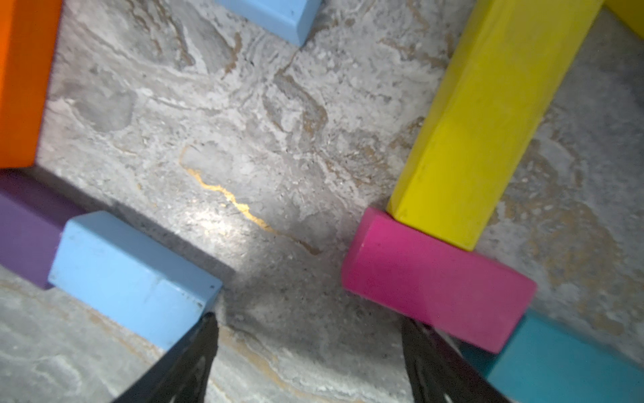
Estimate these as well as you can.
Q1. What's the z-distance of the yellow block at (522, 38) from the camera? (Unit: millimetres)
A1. That's 66mm.

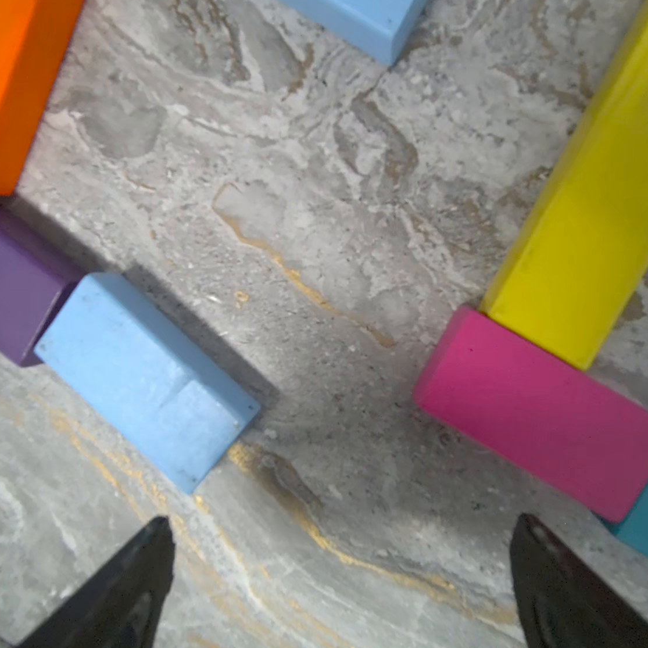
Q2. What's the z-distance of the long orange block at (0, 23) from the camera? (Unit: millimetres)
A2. That's 108mm.

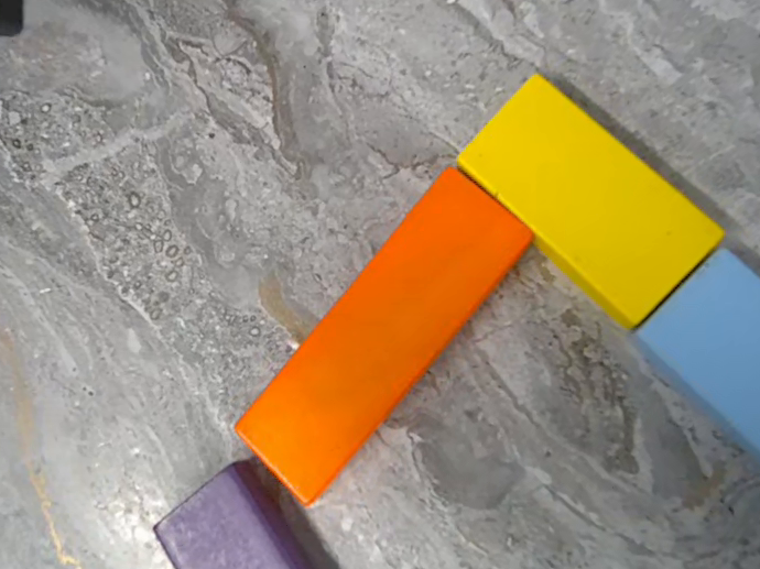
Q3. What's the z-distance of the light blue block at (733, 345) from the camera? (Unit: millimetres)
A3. That's 175mm.

